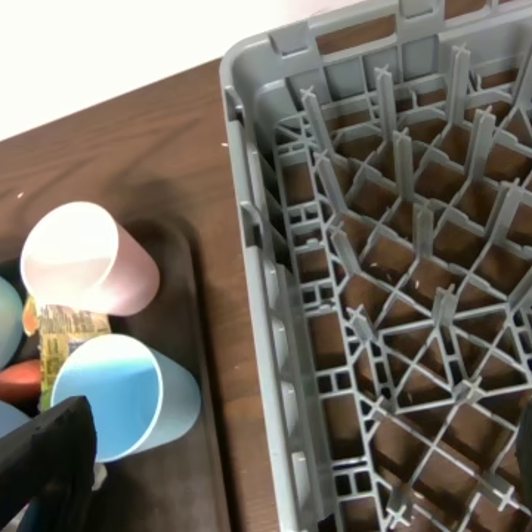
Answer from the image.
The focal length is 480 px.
To line up with the gripper, the grey rack seen at 513,157 must be moved to the left in this image.
Looking at the pink cup, you'd find the gripper off to the right in this shot.
Looking at the image, the grey rack seen at 513,157 is positioned relative to the pink cup in this vertical direction: up.
